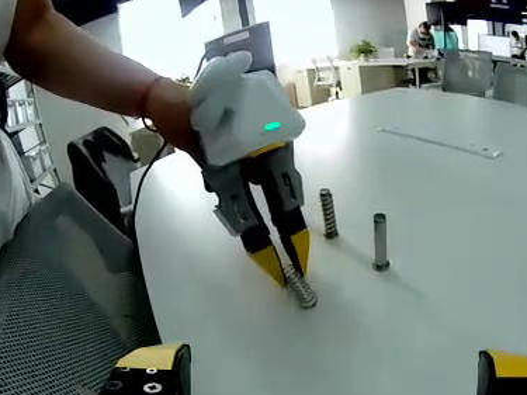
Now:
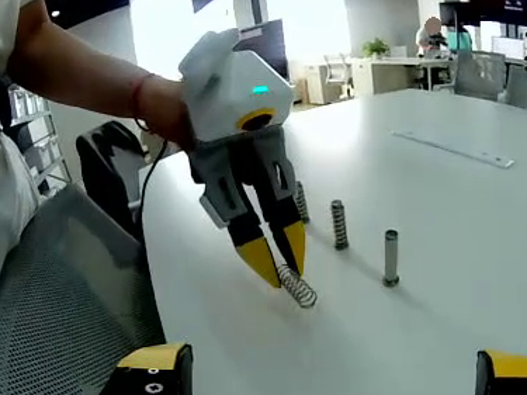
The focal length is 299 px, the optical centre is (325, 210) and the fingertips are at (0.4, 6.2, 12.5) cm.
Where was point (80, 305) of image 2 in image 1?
[72, 303]
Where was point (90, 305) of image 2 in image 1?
[82, 303]
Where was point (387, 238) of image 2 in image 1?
[375, 221]
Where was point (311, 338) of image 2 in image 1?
[311, 334]
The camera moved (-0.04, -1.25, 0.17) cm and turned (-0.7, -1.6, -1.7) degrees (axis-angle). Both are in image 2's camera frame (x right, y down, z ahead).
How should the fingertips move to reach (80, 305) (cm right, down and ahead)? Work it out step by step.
In image 1: (72, 303)
Lens distortion: too large to triangulate
Estimated depth ~ 21.0 cm
Right of the camera ~ -24.2 cm
Down from the camera ~ 9.5 cm
From the fingertips = (right, down, depth) - fingertips = (-24.2, 9.5, 21.0) - (0.4, 6.2, 12.5) = (-24.6, 3.3, 8.5) cm
Is that point where the fingertips would close? no
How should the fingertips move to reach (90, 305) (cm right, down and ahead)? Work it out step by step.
In image 1: (82, 303)
Lens distortion: too large to triangulate
Estimated depth ~ 22.3 cm
Right of the camera ~ -23.9 cm
Down from the camera ~ 9.7 cm
From the fingertips = (right, down, depth) - fingertips = (-23.9, 9.7, 22.3) - (0.4, 6.2, 12.5) = (-24.3, 3.5, 9.8) cm
Is that point where the fingertips would close? no
